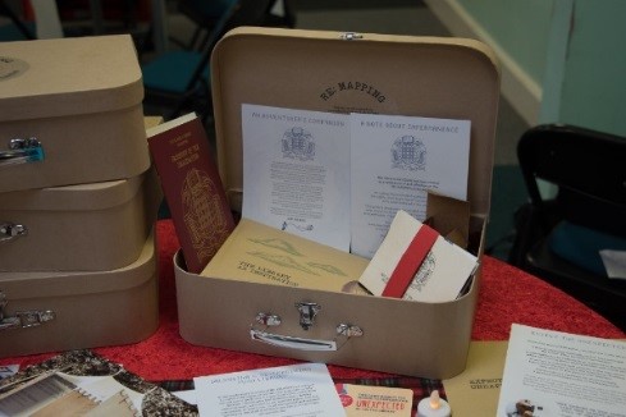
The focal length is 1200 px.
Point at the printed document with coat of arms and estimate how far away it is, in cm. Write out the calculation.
Pixel: (297, 172)
Opposite edges: (270, 108), (330, 246)
Apparent span = sqrt((330 - 270)**2 + (246 - 108)**2) = 150 px
Actual span ~ 18.8 cm
Depth = focal length * actual span / apparent span = 1200 * 18.8 / 150 = 150.4 cm
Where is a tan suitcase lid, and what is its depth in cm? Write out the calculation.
Pixel: (347, 76)
Opposite edges: (211, 76), (498, 96)
Apparent span = sqrt((498 - 211)**2 + (96 - 76)**2) = 288 px
Actual span ~ 34.5 cm
Depth = focal length * actual span / apparent span = 1200 * 34.5 / 288 = 143.8 cm
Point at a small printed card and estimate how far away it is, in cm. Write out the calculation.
Pixel: (417, 264)
Opposite edges: (371, 260), (474, 270)
Apparent span = sqrt((474 - 371)**2 + (270 - 260)**2) = 103 px
Actual span ~ 11.8 cm
Depth = focal length * actual span / apparent span = 1200 * 11.8 / 103 = 137.5 cm
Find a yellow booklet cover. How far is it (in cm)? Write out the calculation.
Pixel: (284, 260)
Opposite edges: (218, 251), (361, 273)
Apparent span = sqrt((361 - 218)**2 + (273 - 251)**2) = 145 px
Actual span ~ 17.7 cm
Depth = focal length * actual span / apparent span = 1200 * 17.7 / 145 = 146.5 cm
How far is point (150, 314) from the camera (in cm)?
142.7
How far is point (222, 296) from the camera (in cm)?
136.0
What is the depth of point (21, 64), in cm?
139.5
